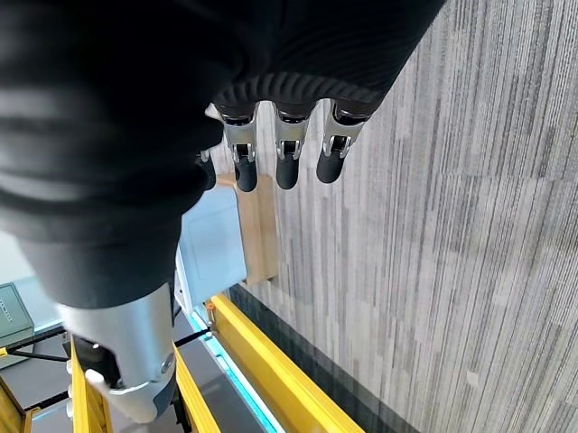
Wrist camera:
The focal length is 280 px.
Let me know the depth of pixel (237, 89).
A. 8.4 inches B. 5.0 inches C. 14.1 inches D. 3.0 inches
D
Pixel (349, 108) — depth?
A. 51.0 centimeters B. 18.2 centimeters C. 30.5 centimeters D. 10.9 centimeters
D
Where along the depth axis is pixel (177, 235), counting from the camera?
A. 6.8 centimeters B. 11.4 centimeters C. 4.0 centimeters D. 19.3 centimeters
A
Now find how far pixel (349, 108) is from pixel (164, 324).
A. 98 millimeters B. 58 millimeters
A
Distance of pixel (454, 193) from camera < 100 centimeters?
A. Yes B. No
A
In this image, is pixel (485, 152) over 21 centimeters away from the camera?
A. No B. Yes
B
